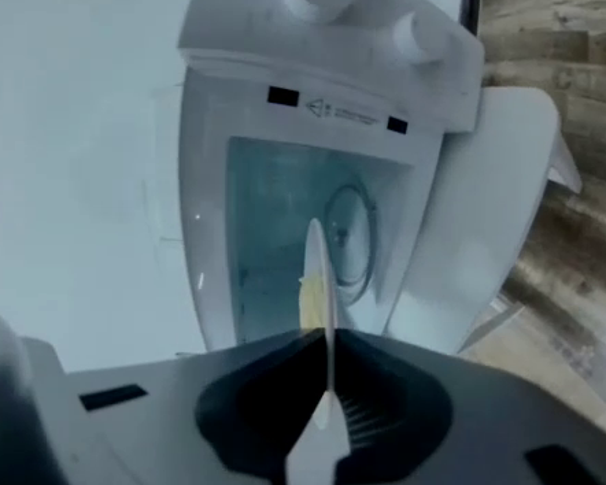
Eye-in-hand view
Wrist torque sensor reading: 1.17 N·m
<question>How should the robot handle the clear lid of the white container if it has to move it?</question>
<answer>Gently, holding it by the edge.</answer>
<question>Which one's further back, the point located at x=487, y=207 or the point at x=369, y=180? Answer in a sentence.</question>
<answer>Seen from the camera, of the point located at x=487, y=207 and the point at x=369, y=180 the further one is the point at x=369, y=180.</answer>
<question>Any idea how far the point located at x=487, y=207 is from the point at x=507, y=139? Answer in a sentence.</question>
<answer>The vector from the point located at x=487, y=207 to the point at x=507, y=139 has a length of 65mm.</answer>
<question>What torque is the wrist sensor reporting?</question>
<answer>The wrist sensor is reporting a torque of 1.17 N·m.</answer>
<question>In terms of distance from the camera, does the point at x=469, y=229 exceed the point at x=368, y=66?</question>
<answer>yes</answer>
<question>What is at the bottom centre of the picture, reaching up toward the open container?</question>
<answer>The gripper's black and white jaws.</answer>
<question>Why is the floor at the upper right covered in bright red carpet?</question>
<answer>It isn't red carpet; the floor there has a brown and grey wood-plank look.</answer>
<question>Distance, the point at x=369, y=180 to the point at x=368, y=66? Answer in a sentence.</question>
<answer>The direct distance between the point at x=369, y=180 and the point at x=368, y=66 works out to 165mm.</answer>
